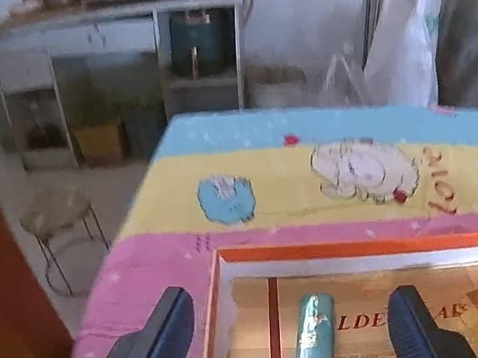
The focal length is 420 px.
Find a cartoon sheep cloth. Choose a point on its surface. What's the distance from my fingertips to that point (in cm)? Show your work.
Where the fingertips would meet: pixel (293, 295), depth ≈ 13.1 cm
Cartoon sheep cloth: pixel (355, 167), depth ≈ 41.8 cm
Ahead = object depth - fingertip depth = 41.8 - 13.1 = 28.7 cm
Right of the fingertips ≈ 6.3 cm
Down from the fingertips ≈ -5.5 cm
Distance = sqrt(ahead^2 + right^2 + down^2) = sqrt(28.7^2 + 6.3^2 + (-5.5)^2) = 29.9 cm
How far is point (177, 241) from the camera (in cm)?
33.0
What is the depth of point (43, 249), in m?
1.342
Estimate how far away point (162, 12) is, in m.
1.481
